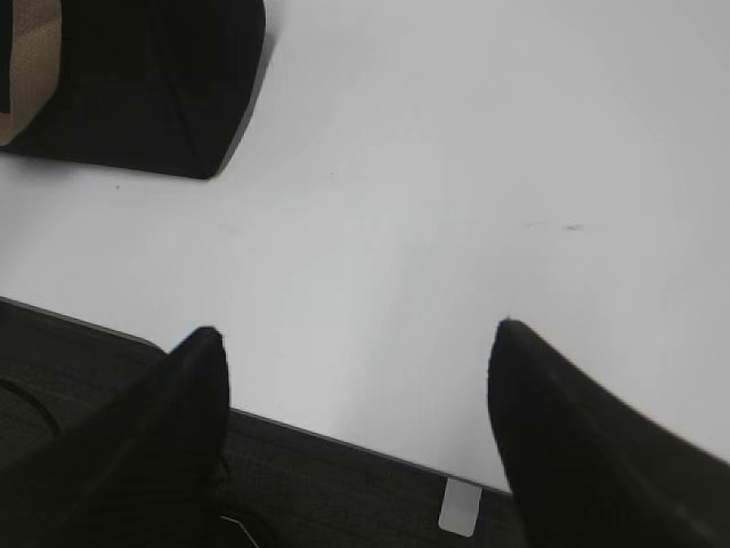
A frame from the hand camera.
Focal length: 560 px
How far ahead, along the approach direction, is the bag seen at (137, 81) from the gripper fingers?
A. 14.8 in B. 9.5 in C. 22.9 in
B. 9.5 in
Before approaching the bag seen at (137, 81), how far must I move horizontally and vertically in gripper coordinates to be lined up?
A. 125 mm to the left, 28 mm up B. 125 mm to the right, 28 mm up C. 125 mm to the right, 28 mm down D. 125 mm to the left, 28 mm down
A. 125 mm to the left, 28 mm up
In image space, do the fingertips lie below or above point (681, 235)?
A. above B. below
B. below
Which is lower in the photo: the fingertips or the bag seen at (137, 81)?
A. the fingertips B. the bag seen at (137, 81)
A. the fingertips
